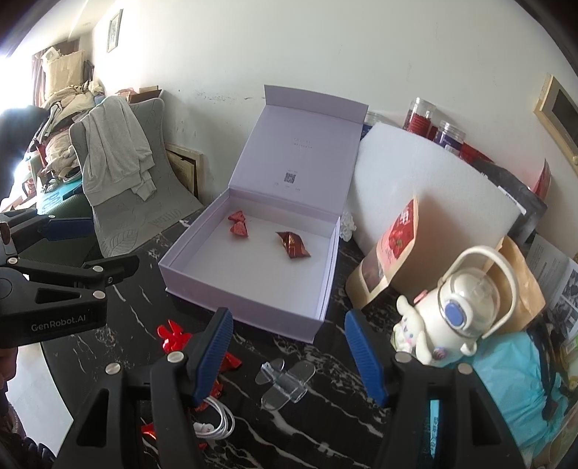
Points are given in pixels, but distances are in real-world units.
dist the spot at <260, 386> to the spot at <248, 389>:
1.5 centimetres
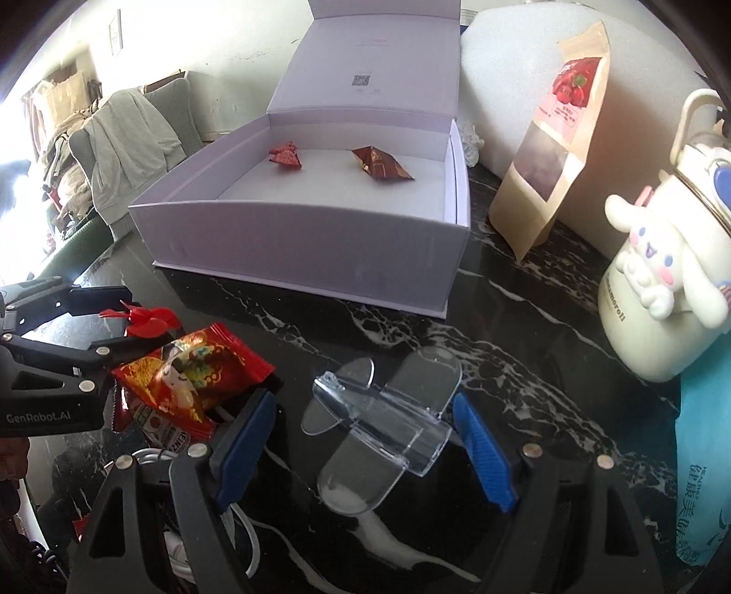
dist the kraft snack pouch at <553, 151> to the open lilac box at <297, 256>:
16.9 centimetres
